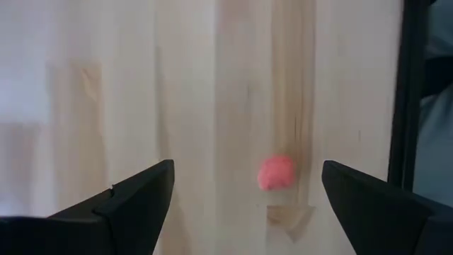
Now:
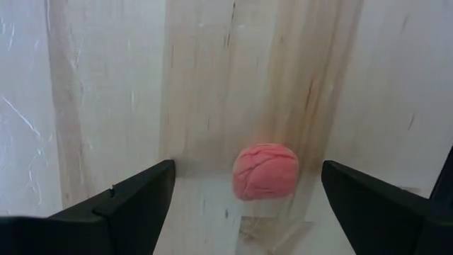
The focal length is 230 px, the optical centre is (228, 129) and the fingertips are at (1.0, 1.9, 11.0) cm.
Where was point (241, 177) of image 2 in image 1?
[263, 177]
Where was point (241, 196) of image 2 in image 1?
[264, 191]
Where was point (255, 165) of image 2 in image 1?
[270, 168]
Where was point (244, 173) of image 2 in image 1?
[264, 175]
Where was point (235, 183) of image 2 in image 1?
[260, 183]
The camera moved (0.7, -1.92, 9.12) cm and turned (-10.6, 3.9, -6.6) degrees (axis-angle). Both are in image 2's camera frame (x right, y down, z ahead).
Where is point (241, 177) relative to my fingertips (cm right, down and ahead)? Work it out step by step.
In image 1: (263, 177)
Lens distortion: small
With the camera's turn undone = (263, 177) rotated by (10.6, -3.9, 6.6) degrees = (243, 136)
Shift in y = 136 − 177 = -41 px
Pixels from centre = 136 − 129 = 7 px
Depth = (focal length × move down − pixels from centre × move ahead) ÷ shift = (230 × (-1.92) − 7 × 9.12) ÷ (-41) = (-441.6 − 63.84) ÷ (-41) = -505.44 ÷ (-41) = 12.3 cm
Right of the camera = (x − centre x) × depth ÷ focal length = (241 − 228) × 12.3 ÷ 230 = 0.7 cm
Down from the camera = (y − centre y) × depth ÷ focal length = (177 − 129) × 12.3 ÷ 230 = 2.6 cm
Offset = (right, down, depth) − fingertips = (0.7, 2.6, 12.3) − (1.0, 1.9, 11.0) = (-0.3, 0.7, 1.3) cm
Between the fingers? maybe
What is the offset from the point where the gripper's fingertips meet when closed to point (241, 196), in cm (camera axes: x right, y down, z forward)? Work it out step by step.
In image 1: (264, 191)
Lens distortion: small
With the camera's turn undone = (264, 191) rotated by (10.6, -3.9, 6.6) degrees = (243, 149)
Shift in y = 149 − 196 = -47 px
Pixels from centre = 149 − 129 = 20 px
Depth = (focal length × move down − pixels from centre × move ahead) ÷ shift = (230 × (-1.92) − 20 × 9.12) ÷ (-47) = (-441.6 − 182.4) ÷ (-47) = -624 ÷ (-47) = 13.3 cm
Right of the camera = (x − centre x) × depth ÷ focal length = (241 − 228) × 13.3 ÷ 230 = 0.8 cm
Down from the camera = (y − centre y) × depth ÷ focal length = (196 − 129) × 13.3 ÷ 230 = 3.9 cm
Offset = (right, down, depth) − fingertips = (0.8, 3.9, 13.3) − (1.0, 1.9, 11.0) = (-0.2, 2.0, 2.3) cm
Between the fingers? no
